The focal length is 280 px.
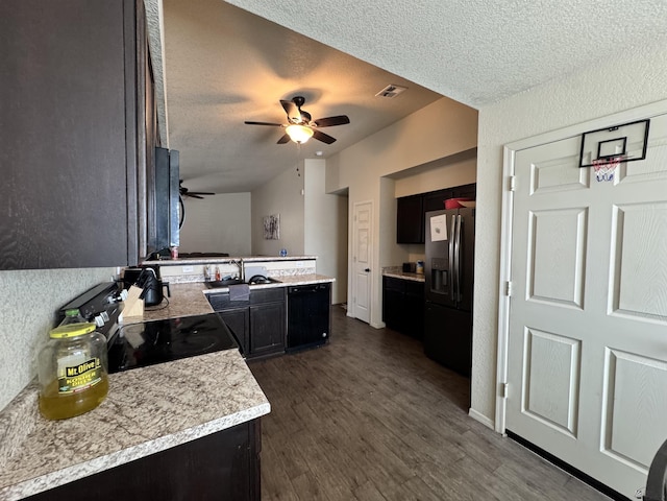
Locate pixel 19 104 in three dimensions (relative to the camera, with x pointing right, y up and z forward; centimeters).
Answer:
(-59, 28, 52)

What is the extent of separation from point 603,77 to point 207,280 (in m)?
3.64

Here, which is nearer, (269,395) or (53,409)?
(53,409)

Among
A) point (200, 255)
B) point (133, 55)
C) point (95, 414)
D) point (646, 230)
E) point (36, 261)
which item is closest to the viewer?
point (36, 261)

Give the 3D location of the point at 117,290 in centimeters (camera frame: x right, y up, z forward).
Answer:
(-122, -23, 156)

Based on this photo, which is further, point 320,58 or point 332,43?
point 320,58

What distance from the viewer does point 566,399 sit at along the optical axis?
164cm

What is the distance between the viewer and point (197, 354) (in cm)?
120

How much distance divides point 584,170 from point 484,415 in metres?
1.75

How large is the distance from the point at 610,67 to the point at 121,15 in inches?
83.0

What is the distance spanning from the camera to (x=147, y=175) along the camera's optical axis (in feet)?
2.62

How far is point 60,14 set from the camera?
55cm

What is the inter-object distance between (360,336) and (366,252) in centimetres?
134

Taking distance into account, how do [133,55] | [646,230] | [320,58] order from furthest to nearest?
[320,58] > [646,230] > [133,55]

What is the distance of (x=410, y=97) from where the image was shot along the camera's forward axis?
301 centimetres

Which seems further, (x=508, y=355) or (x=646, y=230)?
(x=508, y=355)

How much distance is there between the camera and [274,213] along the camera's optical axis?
6766 millimetres

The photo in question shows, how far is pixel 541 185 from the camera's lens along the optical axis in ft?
5.62

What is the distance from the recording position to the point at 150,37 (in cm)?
113

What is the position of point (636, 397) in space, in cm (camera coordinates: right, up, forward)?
(152, -73, 139)

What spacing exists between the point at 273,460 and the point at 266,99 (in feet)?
10.1

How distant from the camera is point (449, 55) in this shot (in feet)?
4.68

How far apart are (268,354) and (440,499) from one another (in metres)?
2.12
